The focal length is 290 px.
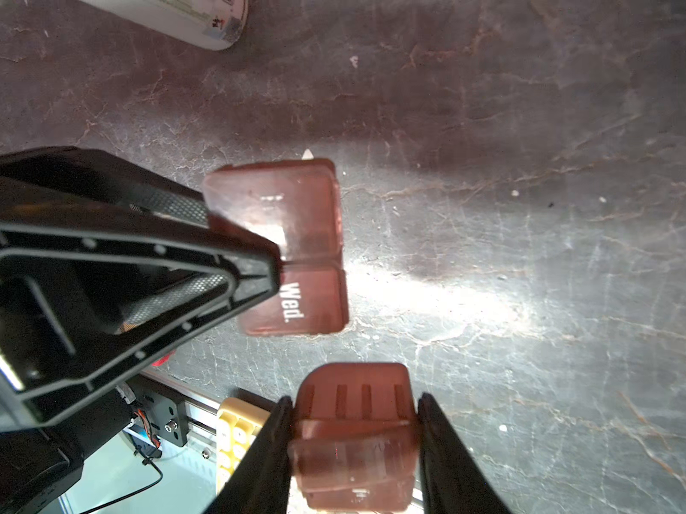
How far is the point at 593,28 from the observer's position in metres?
0.122

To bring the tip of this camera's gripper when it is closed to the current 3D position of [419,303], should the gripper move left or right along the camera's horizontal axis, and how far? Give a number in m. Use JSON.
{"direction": "right", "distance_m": 0.049}

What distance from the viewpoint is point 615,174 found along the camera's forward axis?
13.4 centimetres

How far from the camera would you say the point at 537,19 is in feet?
0.419

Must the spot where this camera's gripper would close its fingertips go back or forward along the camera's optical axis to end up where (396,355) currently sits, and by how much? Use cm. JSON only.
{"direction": "forward", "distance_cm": 11.6}

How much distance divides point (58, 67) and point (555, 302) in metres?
0.423

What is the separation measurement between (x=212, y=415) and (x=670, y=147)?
1.338ft

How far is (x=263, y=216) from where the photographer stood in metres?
0.089

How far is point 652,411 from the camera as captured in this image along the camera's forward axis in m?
0.158

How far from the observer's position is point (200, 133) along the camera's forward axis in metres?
0.220

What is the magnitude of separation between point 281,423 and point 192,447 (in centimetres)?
36.1

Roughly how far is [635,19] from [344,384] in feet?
0.596

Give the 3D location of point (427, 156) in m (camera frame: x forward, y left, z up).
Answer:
(0.163, -0.049, 0.054)

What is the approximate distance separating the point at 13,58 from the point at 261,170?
14.86 inches

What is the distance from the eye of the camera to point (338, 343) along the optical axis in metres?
0.229

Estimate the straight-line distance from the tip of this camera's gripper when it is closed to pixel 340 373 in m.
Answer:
0.012

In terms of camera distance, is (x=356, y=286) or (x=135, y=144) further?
(x=135, y=144)

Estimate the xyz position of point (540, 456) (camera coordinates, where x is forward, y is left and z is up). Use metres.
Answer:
(0.192, -0.132, -0.124)

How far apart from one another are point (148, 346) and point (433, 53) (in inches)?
6.86

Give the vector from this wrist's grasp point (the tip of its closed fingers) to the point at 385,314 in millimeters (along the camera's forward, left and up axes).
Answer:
(109, -28, 10)

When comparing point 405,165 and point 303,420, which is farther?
point 405,165

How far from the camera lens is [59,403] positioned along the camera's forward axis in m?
0.087

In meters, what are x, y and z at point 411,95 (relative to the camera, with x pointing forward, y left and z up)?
(0.157, -0.038, 0.084)

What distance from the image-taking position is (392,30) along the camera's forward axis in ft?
0.496

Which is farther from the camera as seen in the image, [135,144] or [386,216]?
[135,144]

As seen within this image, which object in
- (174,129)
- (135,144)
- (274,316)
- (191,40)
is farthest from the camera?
(135,144)

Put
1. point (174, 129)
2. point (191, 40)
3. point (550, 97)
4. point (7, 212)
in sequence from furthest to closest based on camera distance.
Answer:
point (174, 129) > point (191, 40) > point (550, 97) > point (7, 212)
